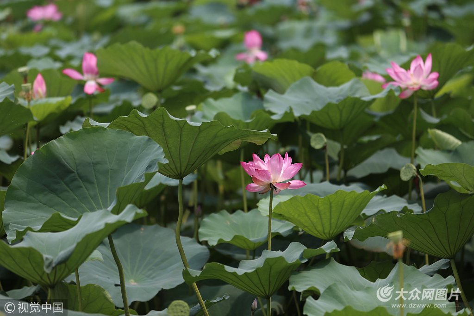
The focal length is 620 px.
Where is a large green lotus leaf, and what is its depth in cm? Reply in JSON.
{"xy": [185, 139], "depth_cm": 169.8}
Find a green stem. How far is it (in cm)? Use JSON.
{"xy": [413, 140], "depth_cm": 218.3}
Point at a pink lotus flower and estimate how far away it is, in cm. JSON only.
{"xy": [272, 173], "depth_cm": 172.5}
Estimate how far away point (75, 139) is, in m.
1.745
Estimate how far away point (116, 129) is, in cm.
174.1
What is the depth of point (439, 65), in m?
2.351
